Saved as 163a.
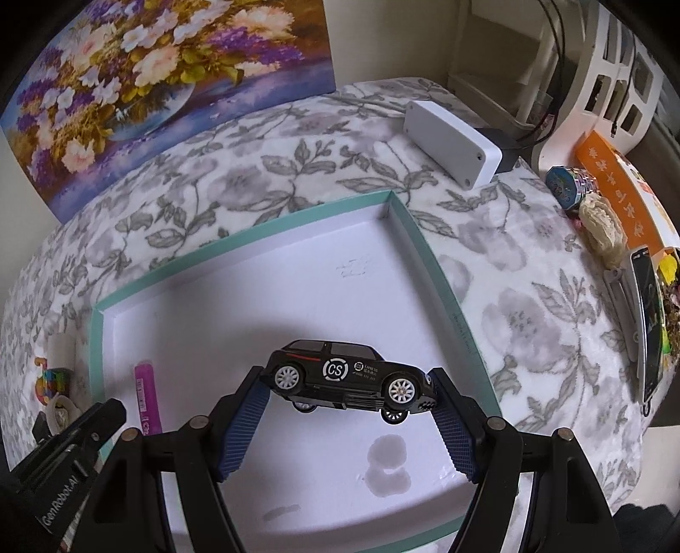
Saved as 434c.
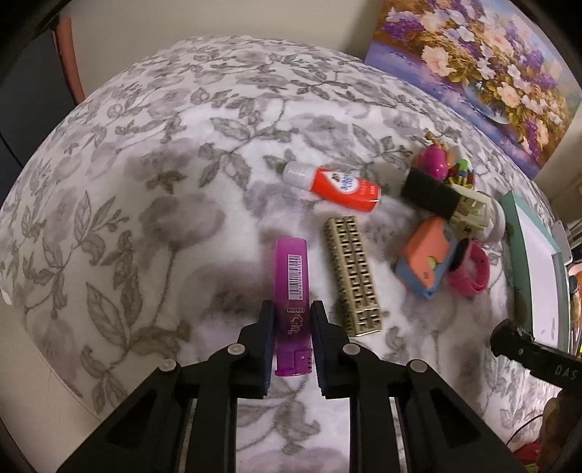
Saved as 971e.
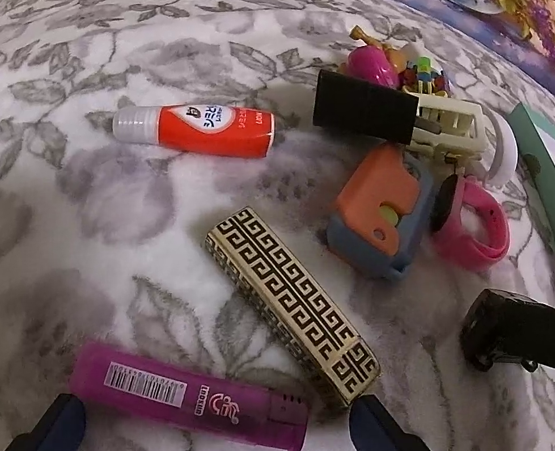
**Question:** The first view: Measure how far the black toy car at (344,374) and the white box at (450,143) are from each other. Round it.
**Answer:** approx. 23 centimetres

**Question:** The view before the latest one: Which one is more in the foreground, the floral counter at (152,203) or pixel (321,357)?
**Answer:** pixel (321,357)

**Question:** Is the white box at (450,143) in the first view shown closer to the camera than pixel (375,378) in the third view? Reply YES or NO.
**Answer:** NO

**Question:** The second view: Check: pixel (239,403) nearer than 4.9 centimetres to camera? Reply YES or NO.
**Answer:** NO

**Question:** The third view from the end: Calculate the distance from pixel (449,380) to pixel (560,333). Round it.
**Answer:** approx. 15 centimetres

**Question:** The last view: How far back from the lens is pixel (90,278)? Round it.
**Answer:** approx. 12 centimetres

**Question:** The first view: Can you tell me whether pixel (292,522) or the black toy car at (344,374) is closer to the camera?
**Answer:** the black toy car at (344,374)

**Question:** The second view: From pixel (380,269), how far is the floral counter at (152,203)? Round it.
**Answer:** approx. 18 centimetres

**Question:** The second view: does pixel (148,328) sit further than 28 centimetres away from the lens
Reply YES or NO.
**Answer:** NO

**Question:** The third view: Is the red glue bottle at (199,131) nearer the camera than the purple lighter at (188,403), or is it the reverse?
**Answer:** the purple lighter

